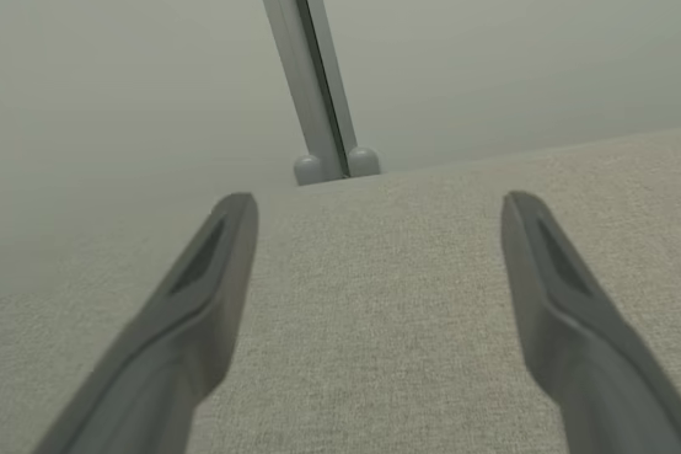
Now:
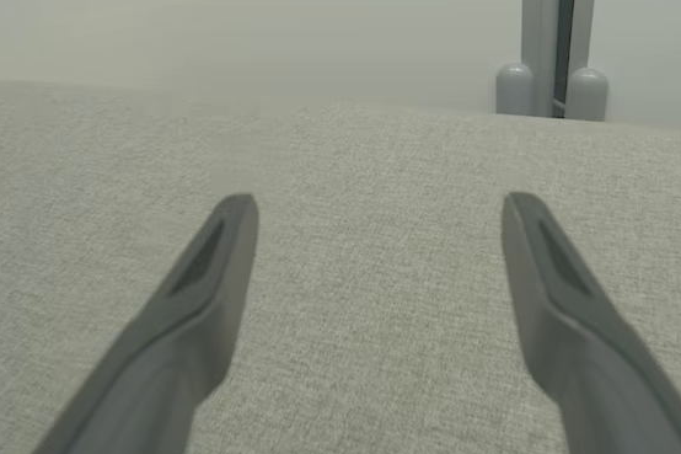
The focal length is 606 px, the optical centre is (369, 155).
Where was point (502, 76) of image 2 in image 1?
[297, 167]
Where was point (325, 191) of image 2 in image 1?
[133, 265]
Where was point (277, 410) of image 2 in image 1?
hidden
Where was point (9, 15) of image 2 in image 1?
out of view
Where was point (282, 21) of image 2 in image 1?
[107, 162]
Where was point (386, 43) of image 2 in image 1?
[200, 161]
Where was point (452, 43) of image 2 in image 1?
[253, 150]
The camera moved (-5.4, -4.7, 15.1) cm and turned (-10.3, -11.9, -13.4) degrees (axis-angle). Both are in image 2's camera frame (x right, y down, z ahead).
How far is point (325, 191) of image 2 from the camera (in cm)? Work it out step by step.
Same point in image 1: (133, 265)
Lens distortion: small
Without the rotation = (133, 265) rotated by (10.3, 11.9, 13.4) degrees = (264, 113)
Parallax in y = 113 - 191 = -78 px
Pixels from centre = 113 - 155 = -42 px
Depth = (focal length × move down - pixels from centre × move ahead) / parallax = (606 × (-4.7) - (-42) × 15.1) / (-78) = (-2848.2 - (-634.2)) / (-78) = -2214 / (-78) = 28.4 cm
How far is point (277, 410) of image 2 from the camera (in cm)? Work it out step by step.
Same point in image 1: hidden, so can't triangulate
Estimated depth ≈ 18.5 cm
